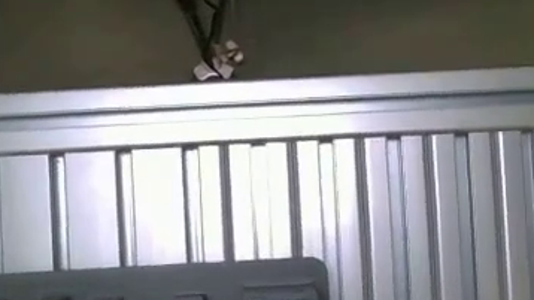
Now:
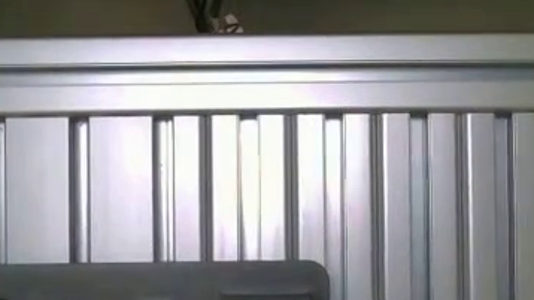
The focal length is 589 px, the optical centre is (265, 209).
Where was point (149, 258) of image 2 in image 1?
[184, 260]
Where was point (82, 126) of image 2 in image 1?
[125, 156]
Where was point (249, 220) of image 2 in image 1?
[262, 226]
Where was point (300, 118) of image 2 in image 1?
[299, 144]
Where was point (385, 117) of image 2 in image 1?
[367, 140]
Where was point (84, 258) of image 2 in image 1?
[131, 262]
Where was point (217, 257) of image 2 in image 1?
[237, 257]
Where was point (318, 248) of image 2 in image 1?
[318, 246]
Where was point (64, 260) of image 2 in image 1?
[115, 264]
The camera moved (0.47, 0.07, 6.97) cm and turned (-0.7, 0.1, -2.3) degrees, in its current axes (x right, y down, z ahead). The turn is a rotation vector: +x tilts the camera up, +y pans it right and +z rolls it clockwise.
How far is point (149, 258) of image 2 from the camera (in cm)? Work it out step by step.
Same point in image 1: (184, 260)
Lens distortion: small
With the camera's turn undone = (184, 260) rotated by (0.7, -0.1, 2.3) degrees = (181, 249)
Shift in x = 181 - 149 = 32 px
Pixels from centre = 181 - 265 = -84 px
Depth = (focal length * move right - pixels from centre * move ahead) / shift = (589 * 0.47 - (-84) * 6.97) / 32 = (276.83 - (-585.48)) / 32 = 862.31 / 32 = 26.9 cm
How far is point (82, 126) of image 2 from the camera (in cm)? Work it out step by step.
Same point in image 1: (125, 156)
Lens distortion: small
With the camera's turn undone = (125, 156) rotated by (0.7, -0.1, 2.3) degrees = (126, 143)
Shift in x = 126 - 82 = 44 px
Pixels from centre = 126 - 265 = -139 px
Depth = (focal length * move right - pixels from centre * move ahead) / shift = (589 * 0.47 - (-139) * 6.97) / 44 = (276.83 - (-968.83)) / 44 = 1245.66 / 44 = 28.3 cm
